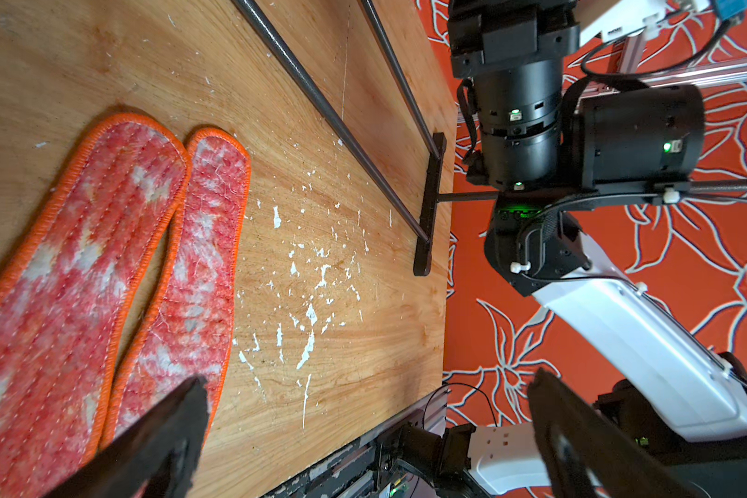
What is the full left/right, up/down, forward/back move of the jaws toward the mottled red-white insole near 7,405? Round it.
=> 6 inches to the left, then 2 inches down, then 1 inch forward
